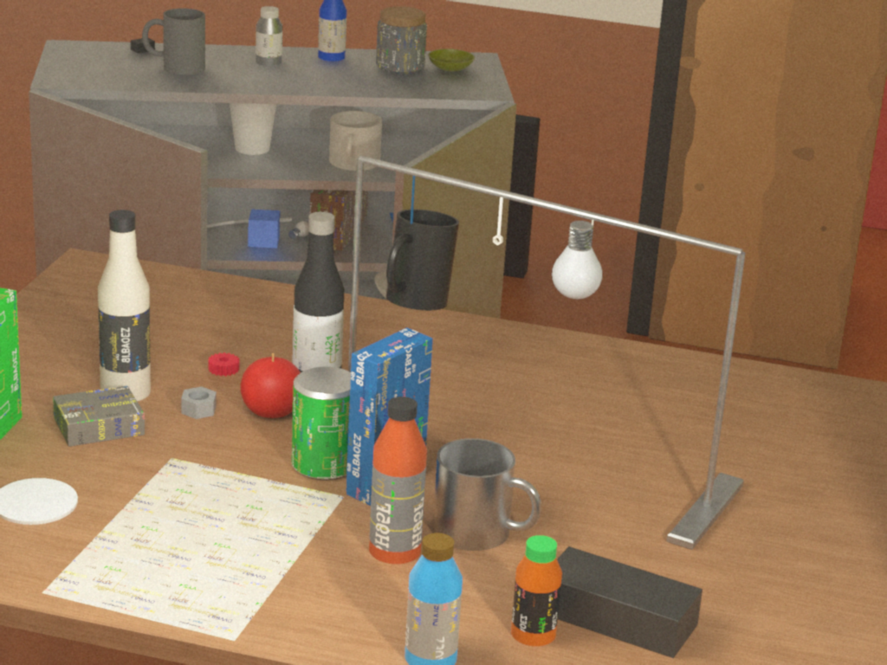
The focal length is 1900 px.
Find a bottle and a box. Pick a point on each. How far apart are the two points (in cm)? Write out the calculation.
Bottle: pixel (537, 593), depth ~ 184.3 cm
Box: pixel (98, 416), depth ~ 217.8 cm
Offset across the image ~ 51.2 cm
Depth offset = 217.8 - 184.3 = 33.5 cm
Total distance = sqrt(offset across the image**2 + depth offset**2) = sqrt(51.2**2 + 33.5**2) = 61.2 cm
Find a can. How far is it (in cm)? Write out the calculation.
Location: (320, 422)
Edge pixels: (318, 479), (322, 367)
Size in pixels = sqrt((322 - 318)**2 + (479 - 367)**2) = 112 px
Actual size ~ 12.5 cm
Depth = focal length * actual size / size in pixels = 1900 * 12.5 / 112 = 212.1 cm
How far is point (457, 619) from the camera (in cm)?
181.3
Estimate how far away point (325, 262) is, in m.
2.236
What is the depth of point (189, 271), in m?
2.623
